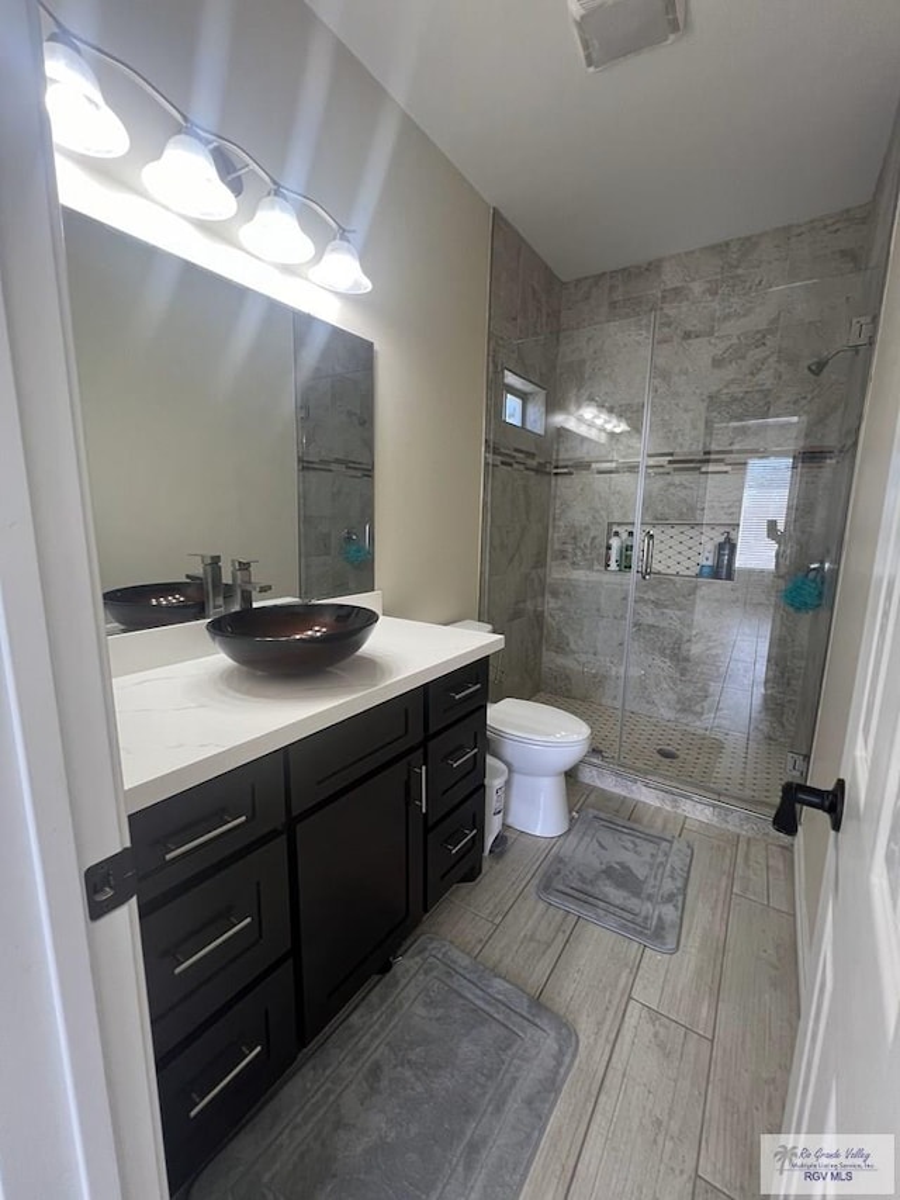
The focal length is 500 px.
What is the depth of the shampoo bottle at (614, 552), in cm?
307.8
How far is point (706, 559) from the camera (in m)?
2.873
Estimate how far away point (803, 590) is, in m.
2.381
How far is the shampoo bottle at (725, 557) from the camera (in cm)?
281.8
